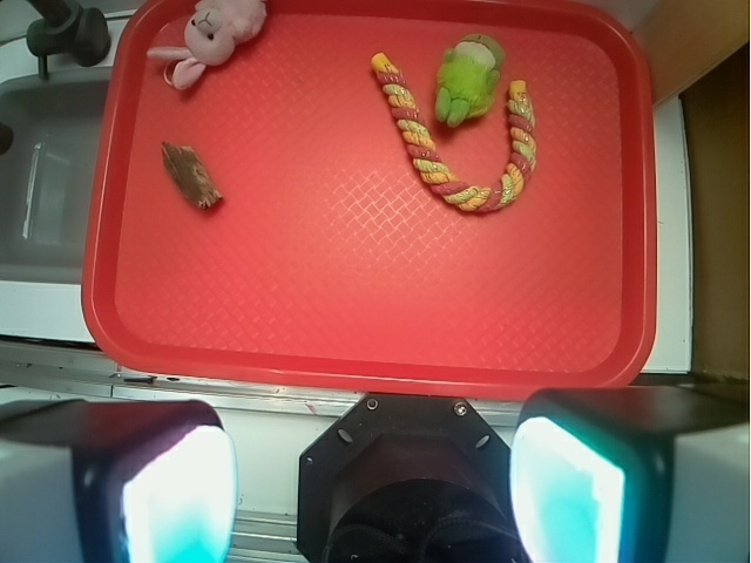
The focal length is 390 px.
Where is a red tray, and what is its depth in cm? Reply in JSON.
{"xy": [351, 293], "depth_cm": 27.8}
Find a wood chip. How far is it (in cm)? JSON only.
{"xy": [191, 175], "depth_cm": 27.3}
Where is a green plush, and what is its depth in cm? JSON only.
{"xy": [467, 79], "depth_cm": 25.8}
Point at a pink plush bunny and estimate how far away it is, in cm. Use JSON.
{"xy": [210, 29], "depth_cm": 26.8}
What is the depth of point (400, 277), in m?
0.28
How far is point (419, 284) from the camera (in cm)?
27.7
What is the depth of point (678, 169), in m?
0.28
